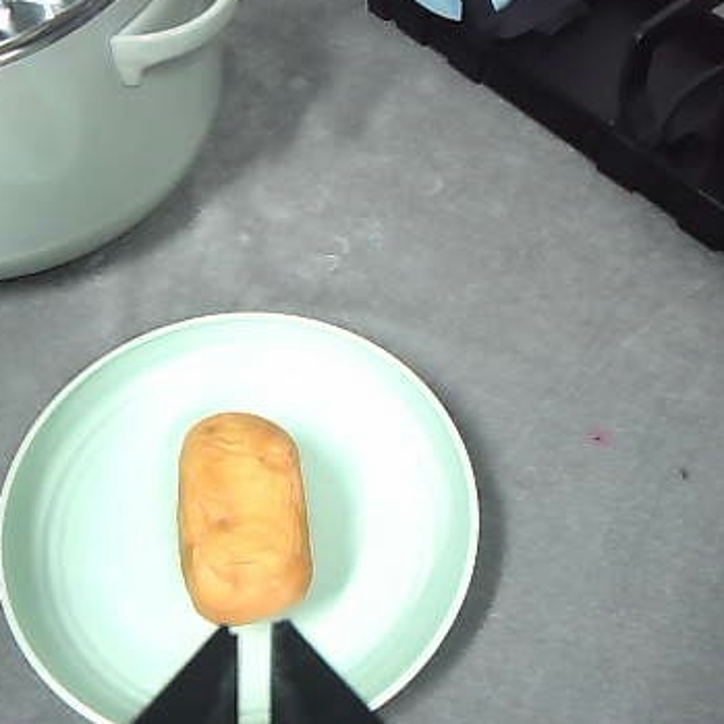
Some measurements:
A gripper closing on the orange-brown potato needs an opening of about 48mm.
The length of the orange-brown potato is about 83mm.
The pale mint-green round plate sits 387mm from the camera.
